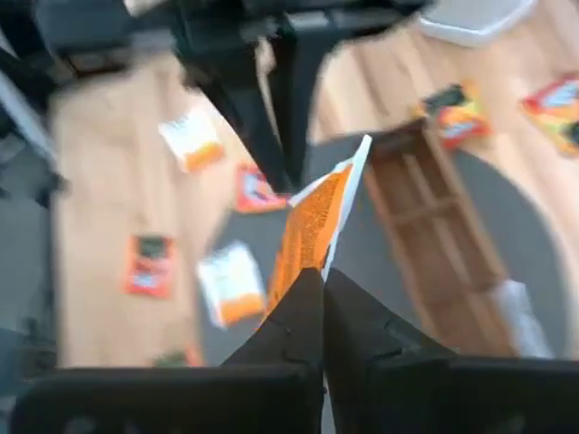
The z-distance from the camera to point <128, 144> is 56.2 centimeters.
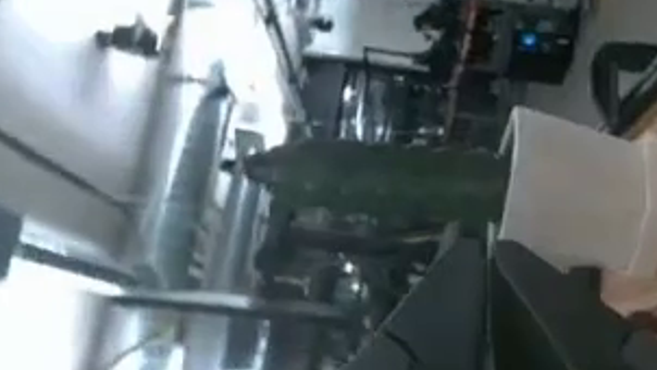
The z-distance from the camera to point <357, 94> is 502.4 centimeters.
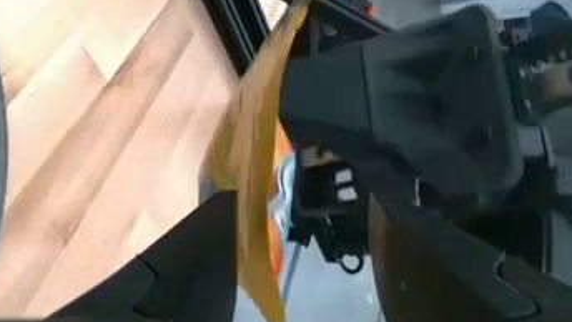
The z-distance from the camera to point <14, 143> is 30.7 centimeters.
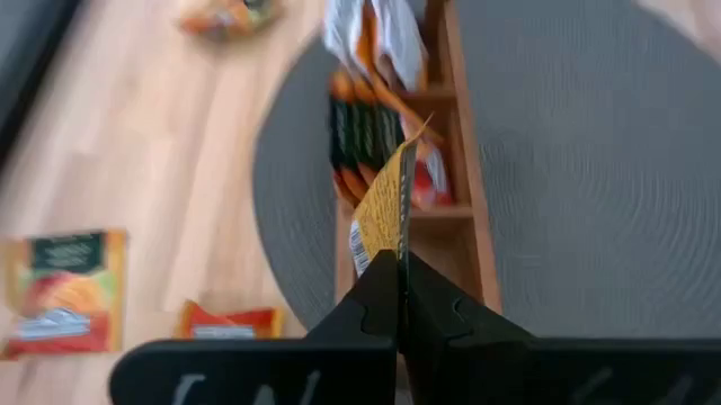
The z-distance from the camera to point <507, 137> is 26.3 centimeters.
